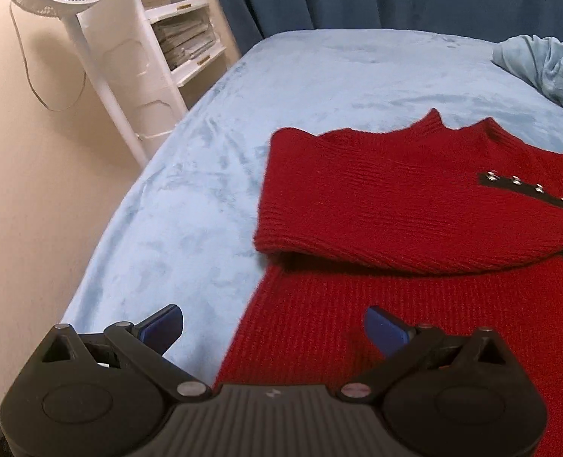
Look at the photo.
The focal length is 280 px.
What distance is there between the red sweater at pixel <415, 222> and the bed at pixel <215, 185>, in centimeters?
Roughly 23.4 cm in a straight line.
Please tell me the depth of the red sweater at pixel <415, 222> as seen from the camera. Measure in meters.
Looks like 0.210 m.
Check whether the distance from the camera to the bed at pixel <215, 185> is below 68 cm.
Yep
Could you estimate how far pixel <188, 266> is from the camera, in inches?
Estimated at 10.3 in.
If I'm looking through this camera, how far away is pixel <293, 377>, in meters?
It's about 0.169 m away.
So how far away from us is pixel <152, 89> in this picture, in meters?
Looks like 0.729 m.
